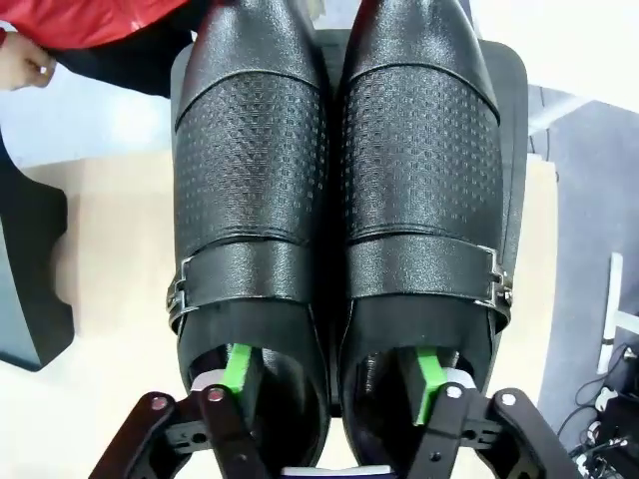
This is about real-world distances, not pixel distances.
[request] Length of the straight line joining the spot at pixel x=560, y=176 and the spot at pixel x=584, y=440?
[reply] 1145 mm.
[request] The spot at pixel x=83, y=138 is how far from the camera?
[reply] 1182 mm.
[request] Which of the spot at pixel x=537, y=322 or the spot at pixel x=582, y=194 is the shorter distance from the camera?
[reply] The spot at pixel x=537, y=322.
